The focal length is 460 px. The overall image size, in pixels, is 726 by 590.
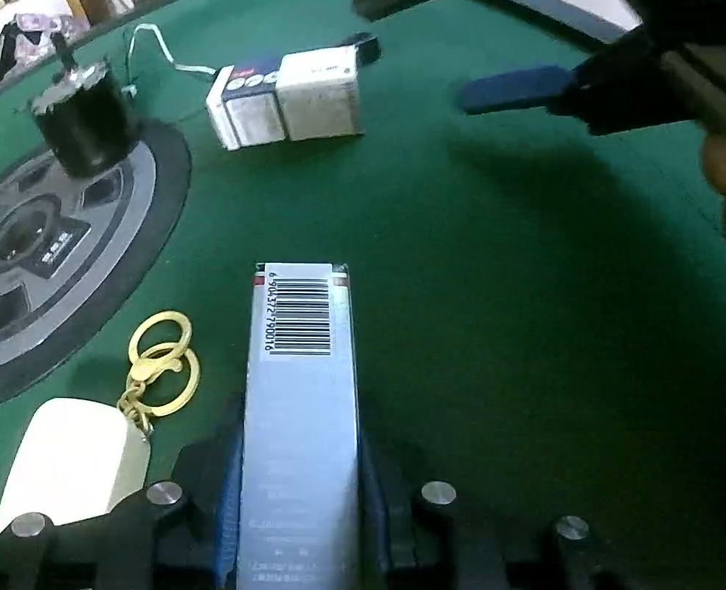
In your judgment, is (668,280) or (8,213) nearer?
(668,280)

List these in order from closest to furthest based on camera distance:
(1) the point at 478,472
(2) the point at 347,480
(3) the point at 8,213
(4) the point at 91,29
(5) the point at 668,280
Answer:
(2) the point at 347,480
(1) the point at 478,472
(5) the point at 668,280
(3) the point at 8,213
(4) the point at 91,29

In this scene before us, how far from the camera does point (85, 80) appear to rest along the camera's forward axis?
0.671ft

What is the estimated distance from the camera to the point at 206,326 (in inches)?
6.42

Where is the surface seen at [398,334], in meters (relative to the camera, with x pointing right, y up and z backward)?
(0.012, -0.013, -0.154)

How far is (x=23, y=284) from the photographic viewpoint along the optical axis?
7.39 inches

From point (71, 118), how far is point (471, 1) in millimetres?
327

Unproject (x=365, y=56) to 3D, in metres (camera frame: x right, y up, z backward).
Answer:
(0.006, 0.150, -0.260)

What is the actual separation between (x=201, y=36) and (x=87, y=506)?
1.276ft

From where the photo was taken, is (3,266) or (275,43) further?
(275,43)

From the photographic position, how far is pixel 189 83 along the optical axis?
0.287m

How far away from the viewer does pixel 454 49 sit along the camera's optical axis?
0.889 ft

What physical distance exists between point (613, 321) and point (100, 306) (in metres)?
0.206

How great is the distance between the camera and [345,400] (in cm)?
10.7

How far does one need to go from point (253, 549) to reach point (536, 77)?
0.193 meters

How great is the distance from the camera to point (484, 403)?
0.136m

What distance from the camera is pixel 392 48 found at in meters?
0.279

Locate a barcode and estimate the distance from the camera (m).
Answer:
(300, 316), 0.118 m
